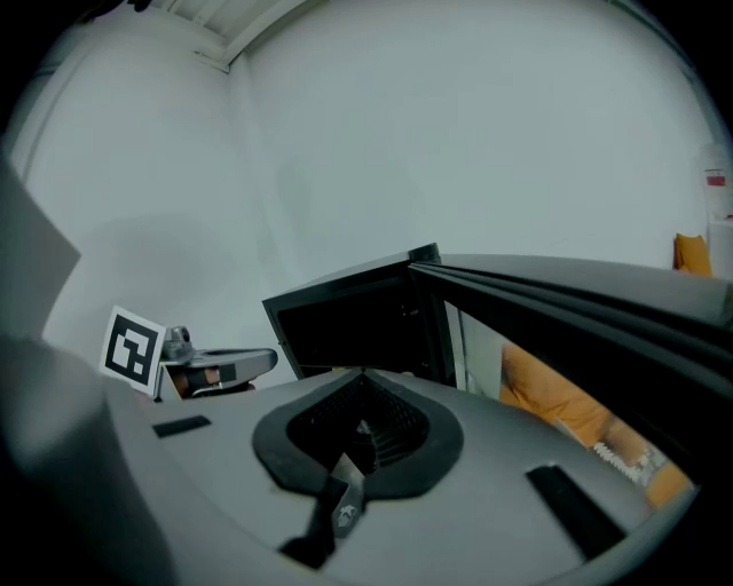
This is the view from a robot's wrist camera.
Would you say the point at (340, 290) is behind the point at (392, 219), depth-wise, from the camera's view? (yes/no)
No.
Please report the distance between the lens and the point at (479, 173). Measure in centimetres. Digits only.
42.5
I need the actual distance from the point at (477, 142) to the point at (362, 153), not the on-screen one. Measure in centimetres. Digits only.
38.2
Tell me the distance from the viewpoint to the point at (477, 142). Measure in centimetres. Digits only.
39.3
Compute the depth of the point at (362, 153) in camera coordinates. Measure in centimetres. Digits only.
51.4
Find the distance between the point at (457, 213) and the camera. Measure in centimetres. Digits only.
48.5
Report the depth value at the point at (234, 319). Measure in centimetres. Digits only.
57.6
